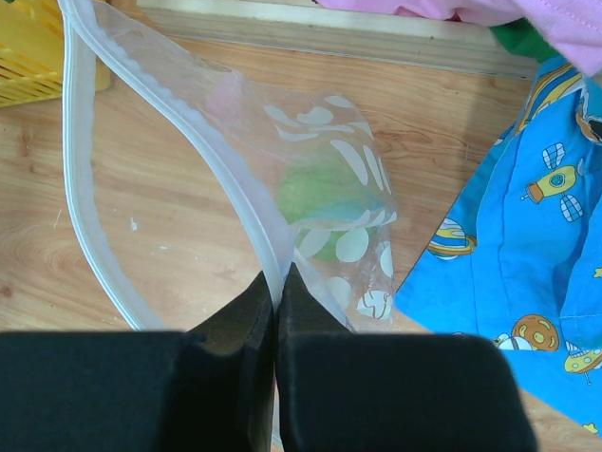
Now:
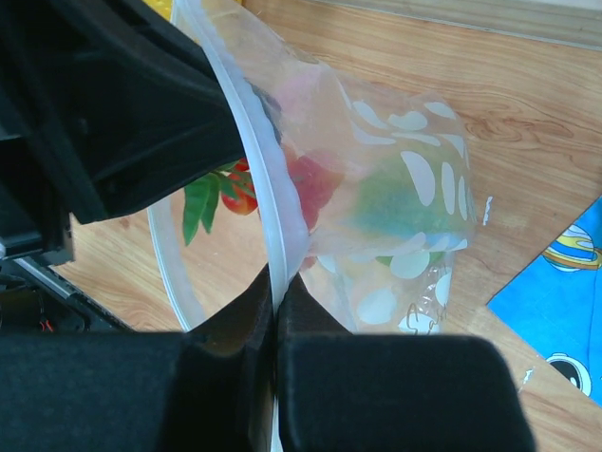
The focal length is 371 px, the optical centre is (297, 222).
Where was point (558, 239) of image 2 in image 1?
[437, 233]
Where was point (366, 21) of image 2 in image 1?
[237, 54]
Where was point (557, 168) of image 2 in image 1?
[425, 171]
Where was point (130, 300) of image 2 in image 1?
hidden
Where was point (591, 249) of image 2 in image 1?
[463, 236]
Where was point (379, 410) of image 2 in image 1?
on the gripper
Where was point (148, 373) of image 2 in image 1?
on the gripper
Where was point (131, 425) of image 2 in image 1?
on the gripper
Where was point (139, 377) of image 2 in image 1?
on the gripper
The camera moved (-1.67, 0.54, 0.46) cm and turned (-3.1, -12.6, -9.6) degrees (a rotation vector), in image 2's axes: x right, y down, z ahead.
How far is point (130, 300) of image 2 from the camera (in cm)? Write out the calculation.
Match in image 1: hidden, so can't triangulate
Depth ≈ 46.7 cm
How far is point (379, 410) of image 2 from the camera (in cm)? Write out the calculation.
Match in image 1: it moves with the camera, so can't triangulate
Depth ≈ 2.9 cm
